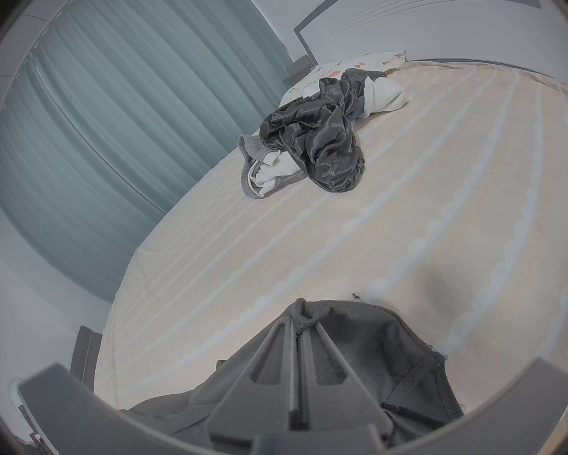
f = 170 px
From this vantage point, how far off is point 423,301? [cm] 11.4 centimetres.
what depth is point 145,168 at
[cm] 115.5 centimetres.
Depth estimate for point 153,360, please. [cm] 25.5 centimetres.
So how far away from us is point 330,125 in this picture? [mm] 250 millimetres.
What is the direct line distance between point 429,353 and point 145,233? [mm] 1909 millimetres.
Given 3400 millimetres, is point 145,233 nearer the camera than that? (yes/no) Yes.
